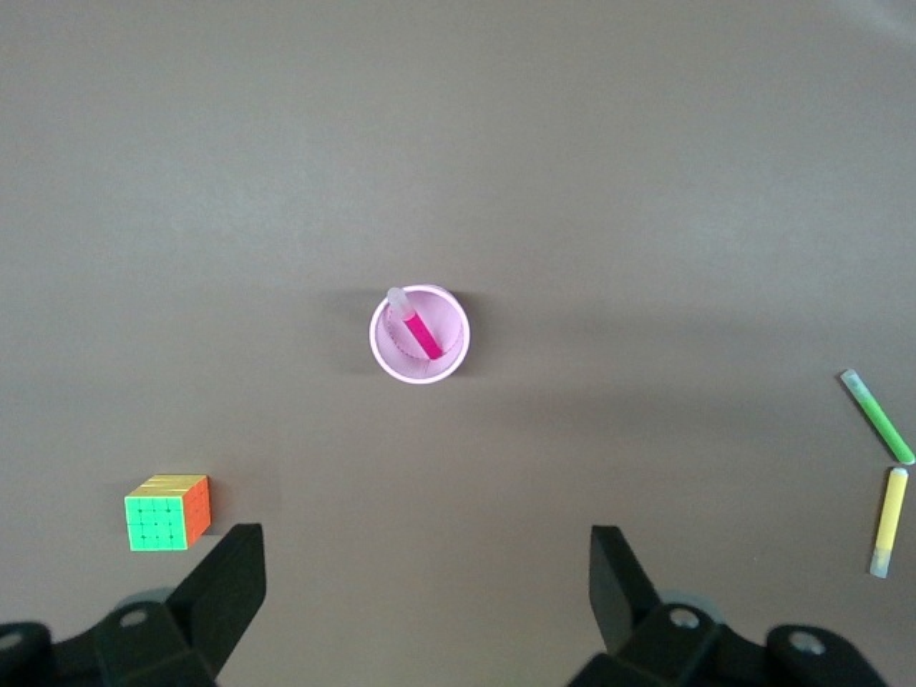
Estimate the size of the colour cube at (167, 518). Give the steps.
True size: about 7.9 cm
Opposite edges: (167, 475), (167, 550)
Apparent size = 550 - 475 = 75 px
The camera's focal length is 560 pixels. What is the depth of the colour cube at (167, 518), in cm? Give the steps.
Depth = focal length * true size / apparent size = 560 * 7.9 / 75 = 59.0 cm
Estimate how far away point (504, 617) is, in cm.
65.7
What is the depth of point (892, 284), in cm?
59.6
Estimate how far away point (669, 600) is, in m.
0.655
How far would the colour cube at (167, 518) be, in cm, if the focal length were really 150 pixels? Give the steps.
Depth = focal length * true size / apparent size = 150 * 7.9 / 75 = 15.8 cm
